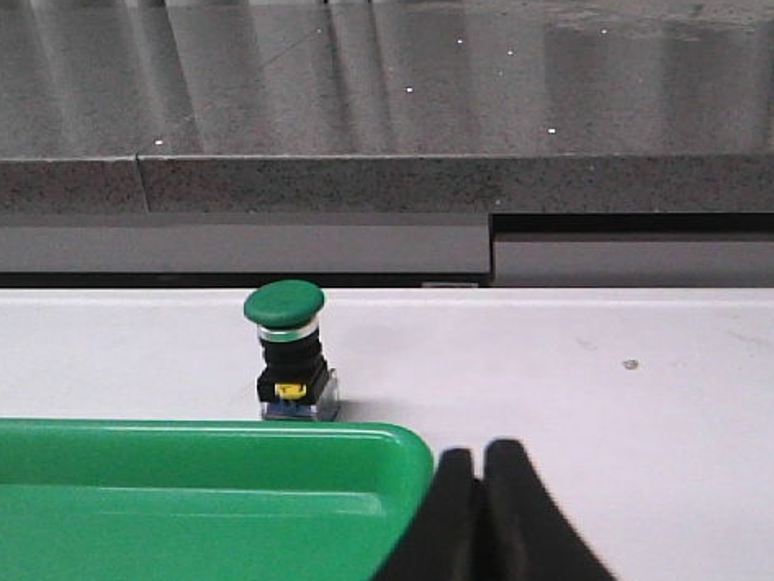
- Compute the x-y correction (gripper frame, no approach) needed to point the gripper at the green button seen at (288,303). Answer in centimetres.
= 9 left and 7 down
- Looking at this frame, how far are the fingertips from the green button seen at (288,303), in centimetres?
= 28
